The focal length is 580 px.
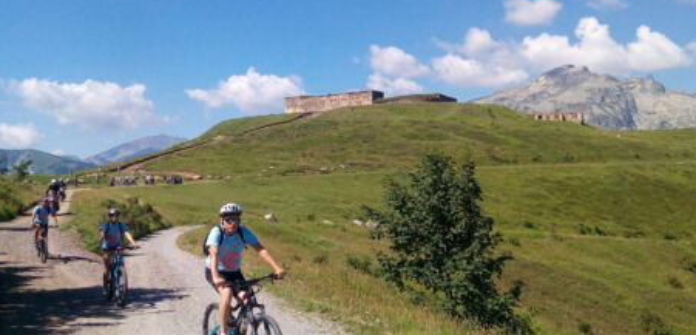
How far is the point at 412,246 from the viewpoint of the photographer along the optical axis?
2505 centimetres

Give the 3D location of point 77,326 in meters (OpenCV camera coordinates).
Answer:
(-6.06, 3.56, 12.58)

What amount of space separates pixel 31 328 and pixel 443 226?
16726mm

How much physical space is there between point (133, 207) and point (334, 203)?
30.3m

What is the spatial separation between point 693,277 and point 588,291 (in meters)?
15.0

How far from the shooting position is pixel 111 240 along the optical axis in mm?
14911

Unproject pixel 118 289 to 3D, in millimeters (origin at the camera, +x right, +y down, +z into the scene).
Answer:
(-5935, 3144, 14542)

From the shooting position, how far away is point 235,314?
8.75m

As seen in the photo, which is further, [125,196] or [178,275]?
[125,196]

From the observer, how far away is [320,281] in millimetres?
17539

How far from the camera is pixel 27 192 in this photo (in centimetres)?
5092

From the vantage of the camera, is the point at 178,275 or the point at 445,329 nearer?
the point at 445,329

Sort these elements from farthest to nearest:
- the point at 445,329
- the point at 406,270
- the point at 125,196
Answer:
the point at 125,196
the point at 406,270
the point at 445,329

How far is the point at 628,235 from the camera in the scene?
6971 centimetres

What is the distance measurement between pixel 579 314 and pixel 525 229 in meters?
31.7

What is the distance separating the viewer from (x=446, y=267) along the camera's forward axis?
937 inches

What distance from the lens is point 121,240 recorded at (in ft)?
49.7

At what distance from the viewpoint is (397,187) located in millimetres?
26307

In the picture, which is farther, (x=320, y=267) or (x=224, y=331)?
(x=320, y=267)

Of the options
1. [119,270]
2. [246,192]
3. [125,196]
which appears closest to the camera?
[119,270]

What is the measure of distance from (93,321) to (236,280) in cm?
667

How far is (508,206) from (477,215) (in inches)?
2232

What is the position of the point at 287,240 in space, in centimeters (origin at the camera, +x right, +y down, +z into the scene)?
(-407, 490, 3854)
